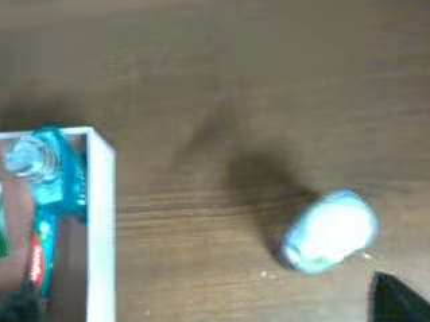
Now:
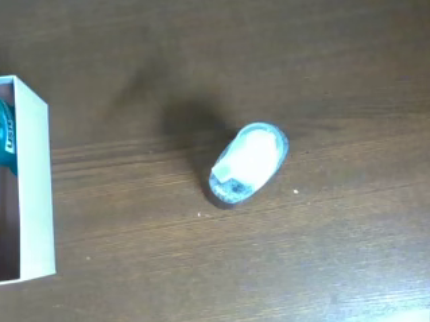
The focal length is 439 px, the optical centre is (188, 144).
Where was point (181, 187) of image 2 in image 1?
[246, 245]
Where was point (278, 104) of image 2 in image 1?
[348, 163]
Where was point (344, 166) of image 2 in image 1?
[418, 232]
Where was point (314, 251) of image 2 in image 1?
hidden
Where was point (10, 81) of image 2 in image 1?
[84, 132]
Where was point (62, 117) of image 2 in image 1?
[127, 165]
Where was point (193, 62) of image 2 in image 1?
[261, 115]
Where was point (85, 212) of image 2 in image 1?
[147, 264]
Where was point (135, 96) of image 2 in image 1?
[202, 147]
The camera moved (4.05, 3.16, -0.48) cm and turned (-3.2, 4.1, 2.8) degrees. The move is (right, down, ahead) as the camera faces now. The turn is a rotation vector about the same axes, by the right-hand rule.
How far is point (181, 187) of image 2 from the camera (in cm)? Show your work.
Same point in image 1: (246, 245)
Lens distortion: small
With the camera's turn undone = (246, 245) rotated by (3.2, -4.1, -2.8) degrees = (218, 217)
Shift in x = 218 - 181 = 37 px
Pixels from centre = 218 - 188 = 30 px
Depth = (focal length × move right - pixels from centre × move ahead) / shift = (439 × 4.05 - 30 × (-0.48)) / 37 = (1777.95 - (-14.4)) / 37 = 1792.35 / 37 = 48.4 cm
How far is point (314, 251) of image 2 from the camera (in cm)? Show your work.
Same point in image 1: hidden, so can't triangulate
Depth ≈ 46.4 cm
